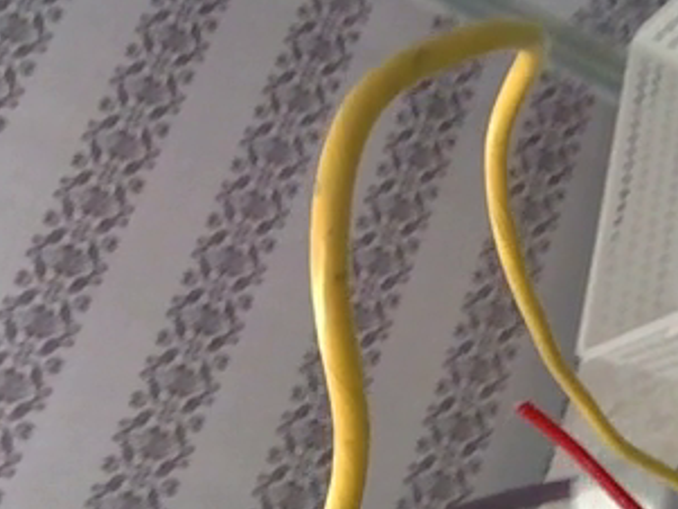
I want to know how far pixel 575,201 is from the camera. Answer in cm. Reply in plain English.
Pixel 575,201 appears at a camera distance of 95.1 centimetres.

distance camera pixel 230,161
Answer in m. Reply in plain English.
Relative to the camera, pixel 230,161 sits at a depth of 0.846 metres.

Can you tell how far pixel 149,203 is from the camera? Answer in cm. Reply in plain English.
Pixel 149,203 sits 81.5 centimetres from the camera.

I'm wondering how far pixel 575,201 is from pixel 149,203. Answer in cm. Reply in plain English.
The real-world distance between pixel 149,203 and pixel 575,201 is approximately 44.7 centimetres.

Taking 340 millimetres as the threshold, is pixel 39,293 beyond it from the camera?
Yep

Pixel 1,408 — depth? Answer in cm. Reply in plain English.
Pixel 1,408 is at a depth of 74.5 centimetres.

